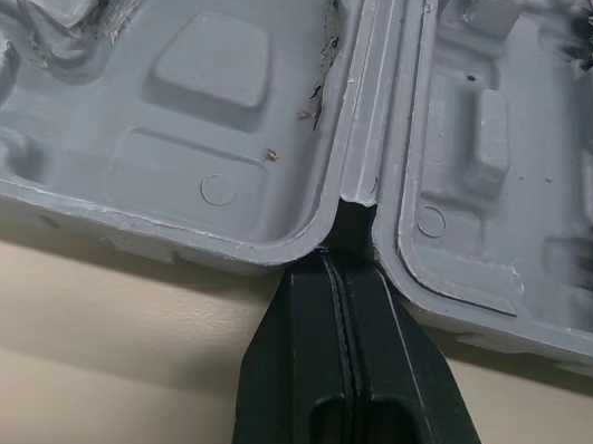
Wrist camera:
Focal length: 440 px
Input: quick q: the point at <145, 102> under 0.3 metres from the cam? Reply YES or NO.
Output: YES.
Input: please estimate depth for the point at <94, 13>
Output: I'd say 0.099 metres.
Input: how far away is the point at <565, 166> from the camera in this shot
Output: Maybe 0.120 metres.
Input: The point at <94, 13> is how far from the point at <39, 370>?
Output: Around 0.078 metres.
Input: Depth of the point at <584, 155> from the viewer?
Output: Somewhere near 0.122 metres.
